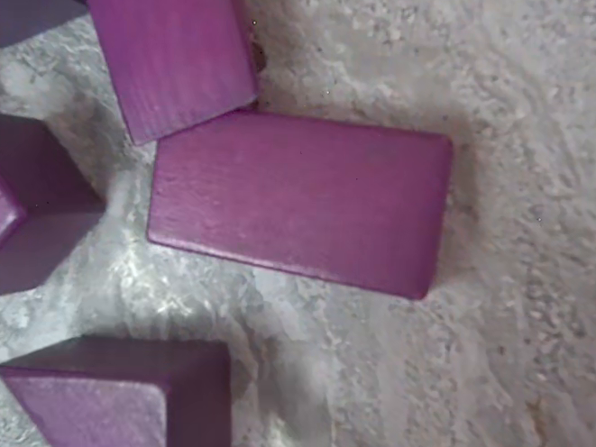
The range from the camera to the spot at <536, 431> is 12.2 cm.
The distance between the lens and the spot at <257, 305> is 13.7 cm.
The segment joining the spot at <522, 192> and the spot at <257, 305> has a length of 5.9 cm.
The camera sees the spot at <522, 192> at a depth of 12.1 cm.
The distance from the camera to the spot at <247, 345> is 13.8 cm.
The spot at <560, 6> and the spot at <361, 160> are 4.6 cm apart.
From the lens, the spot at <560, 6> is about 11.8 cm away.
The picture puts the spot at <329, 77> at a depth of 13.1 cm.
